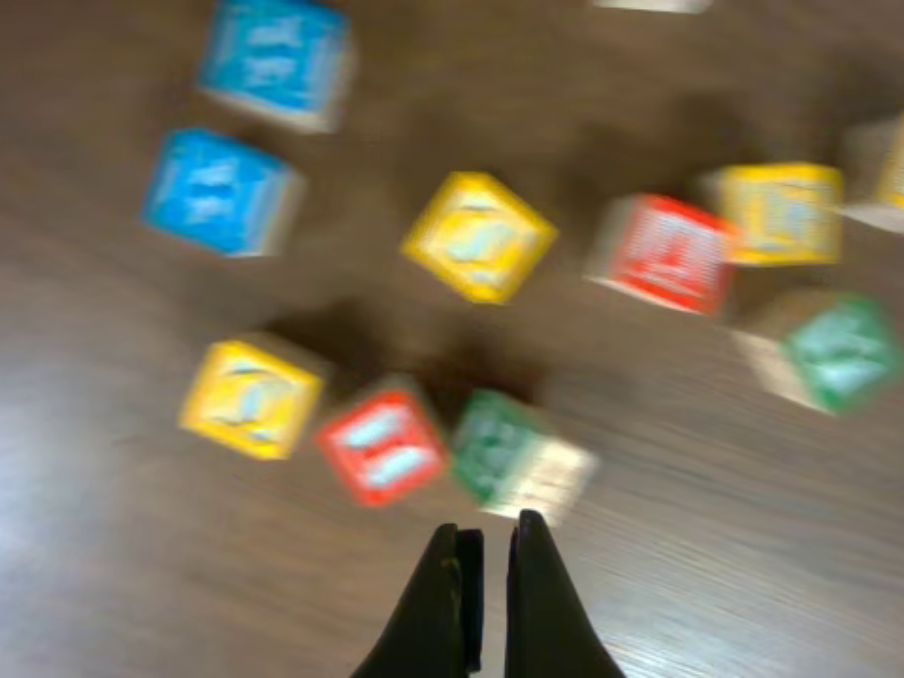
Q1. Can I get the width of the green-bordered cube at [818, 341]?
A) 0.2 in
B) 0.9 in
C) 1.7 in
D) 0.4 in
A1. C)

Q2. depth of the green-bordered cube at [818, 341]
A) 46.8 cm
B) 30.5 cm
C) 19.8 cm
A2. C)

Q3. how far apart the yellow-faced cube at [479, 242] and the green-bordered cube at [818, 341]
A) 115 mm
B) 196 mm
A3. A)

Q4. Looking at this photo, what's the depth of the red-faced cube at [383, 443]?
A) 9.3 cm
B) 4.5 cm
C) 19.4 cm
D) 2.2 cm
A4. C)

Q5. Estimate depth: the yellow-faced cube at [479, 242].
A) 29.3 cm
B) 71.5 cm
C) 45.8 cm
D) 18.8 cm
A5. D)

